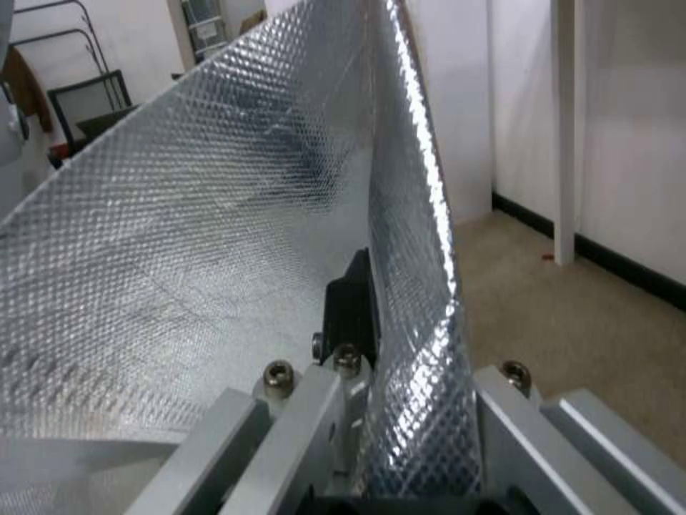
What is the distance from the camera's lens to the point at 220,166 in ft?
0.485

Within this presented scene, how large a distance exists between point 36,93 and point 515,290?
114.95 inches

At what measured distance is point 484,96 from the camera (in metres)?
1.371

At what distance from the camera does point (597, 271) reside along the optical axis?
3.321 feet

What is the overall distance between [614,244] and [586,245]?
0.290 ft

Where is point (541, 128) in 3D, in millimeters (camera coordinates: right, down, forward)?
(665, -331, 1167)

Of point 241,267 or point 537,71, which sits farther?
point 537,71

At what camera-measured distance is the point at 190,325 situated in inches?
6.37

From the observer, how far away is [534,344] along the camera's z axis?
0.857m

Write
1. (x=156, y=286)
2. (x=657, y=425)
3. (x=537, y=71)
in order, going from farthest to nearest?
(x=537, y=71) → (x=657, y=425) → (x=156, y=286)

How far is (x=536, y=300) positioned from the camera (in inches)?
38.77

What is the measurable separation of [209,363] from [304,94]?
0.104 metres

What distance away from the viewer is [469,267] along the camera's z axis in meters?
1.200

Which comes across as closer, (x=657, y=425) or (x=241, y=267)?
(x=241, y=267)

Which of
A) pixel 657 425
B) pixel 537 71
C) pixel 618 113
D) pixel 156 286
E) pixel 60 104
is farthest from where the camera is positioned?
pixel 60 104

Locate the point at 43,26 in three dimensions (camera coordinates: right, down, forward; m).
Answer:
(-1.982, -1.137, 2.233)

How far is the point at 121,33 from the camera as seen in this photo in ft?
7.737

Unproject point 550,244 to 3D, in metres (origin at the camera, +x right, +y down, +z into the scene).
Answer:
(0.708, -0.035, 1.188)

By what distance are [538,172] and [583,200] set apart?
20.8cm

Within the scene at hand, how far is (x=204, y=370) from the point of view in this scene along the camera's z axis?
164 mm

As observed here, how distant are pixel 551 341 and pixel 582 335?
75mm

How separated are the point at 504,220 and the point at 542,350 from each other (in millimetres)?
652
